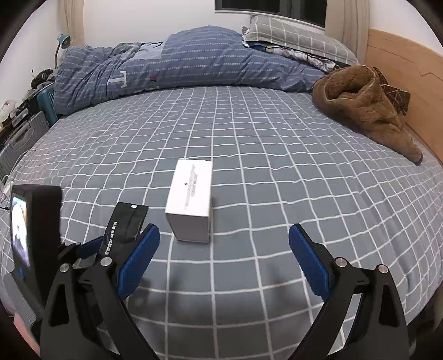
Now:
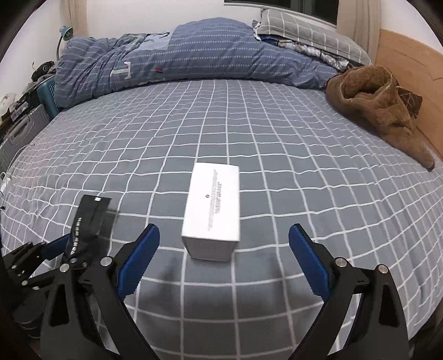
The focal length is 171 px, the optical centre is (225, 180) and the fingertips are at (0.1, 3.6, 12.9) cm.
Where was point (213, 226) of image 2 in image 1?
[189, 205]
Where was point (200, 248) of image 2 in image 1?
[183, 230]
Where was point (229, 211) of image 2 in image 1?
[201, 194]
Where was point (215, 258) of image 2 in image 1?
[197, 240]
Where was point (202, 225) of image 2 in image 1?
[180, 204]
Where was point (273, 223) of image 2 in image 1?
[247, 211]
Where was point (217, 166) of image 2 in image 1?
[195, 161]
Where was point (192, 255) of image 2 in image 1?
[178, 237]
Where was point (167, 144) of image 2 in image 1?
[160, 147]
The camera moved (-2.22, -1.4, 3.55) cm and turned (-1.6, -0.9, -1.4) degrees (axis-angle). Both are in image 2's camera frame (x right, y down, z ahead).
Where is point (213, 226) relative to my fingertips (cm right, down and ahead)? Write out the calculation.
Same point in image 1: (189, 205)
Lens distortion: small
Corrected for the turn = (189, 205) rotated by (1.6, 0.9, 1.4) degrees = (191, 199)
Disparity in y = 199 - 226 = -27 px
Pixels from centre = 199 - 180 = 19 px
Depth = (focal length · move down - pixels from centre · move ahead) / disparity = (171 · (-1.4) - 19 · 3.55) / (-27) = (-239.4 - 67.45) / (-27) = -306.85 / (-27) = 11.4 cm
Right of the camera = (x - centre x) · depth / focal length = (213 - 225) · 11.4 / 171 = -0.8 cm
Down from the camera = (y - centre y) · depth / focal length = (226 - 180) · 11.4 / 171 = 3.1 cm
From the fingertips = (right, down, depth) - fingertips = (-0.8, 3.1, 11.4) - (0.1, 3.6, 12.9) = (-0.9, -0.5, -1.5) cm
Between the fingers? yes
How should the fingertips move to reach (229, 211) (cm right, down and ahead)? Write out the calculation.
Same point in image 1: (201, 194)
Lens distortion: small
Corrected for the turn = (201, 194) rotated by (1.6, 0.9, 1.4) degrees = (203, 189)
Disparity in x = 203 - 229 = -26 px
Pixels from centre = 203 - 225 = -22 px
Depth = (focal length · move right - pixels from centre · move ahead) / disparity = (171 · (-2.22) - (-22) · 3.55) / (-26) = (-379.62 - (-78.1)) / (-26) = -301.52 / (-26) = 11.6 cm
Right of the camera = (x - centre x) · depth / focal length = (229 - 225) · 11.6 / 171 = 0.3 cm
Down from the camera = (y - centre y) · depth / focal length = (211 - 180) · 11.6 / 171 = 2.1 cm
From the fingertips = (right, down, depth) - fingertips = (0.3, 2.1, 11.6) - (0.1, 3.6, 12.9) = (0.2, -1.5, -1.3) cm
Between the fingers? no
